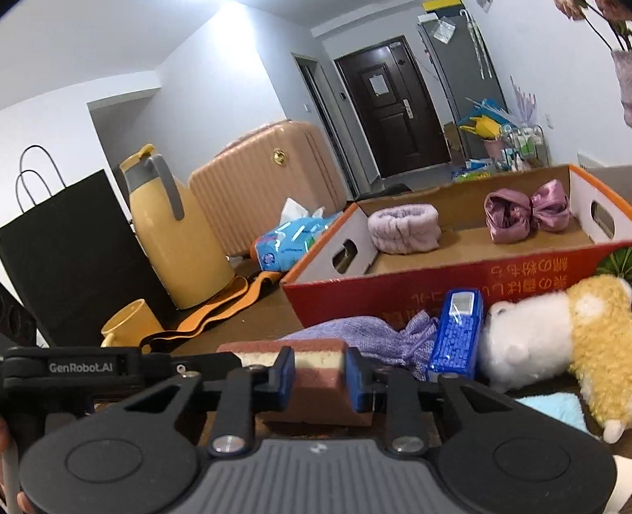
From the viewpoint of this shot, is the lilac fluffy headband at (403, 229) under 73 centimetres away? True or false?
true
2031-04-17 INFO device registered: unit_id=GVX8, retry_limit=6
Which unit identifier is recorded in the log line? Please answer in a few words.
The identifier is GVX8.
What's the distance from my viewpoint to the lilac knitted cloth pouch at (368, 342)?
19.9 centimetres
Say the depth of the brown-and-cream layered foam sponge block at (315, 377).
15.4 centimetres
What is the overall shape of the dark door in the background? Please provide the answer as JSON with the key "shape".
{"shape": "rectangular"}
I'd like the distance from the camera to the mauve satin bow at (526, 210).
30.4 centimetres
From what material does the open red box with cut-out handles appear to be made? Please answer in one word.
Cardboard
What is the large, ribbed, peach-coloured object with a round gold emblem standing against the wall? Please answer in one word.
Suitcase
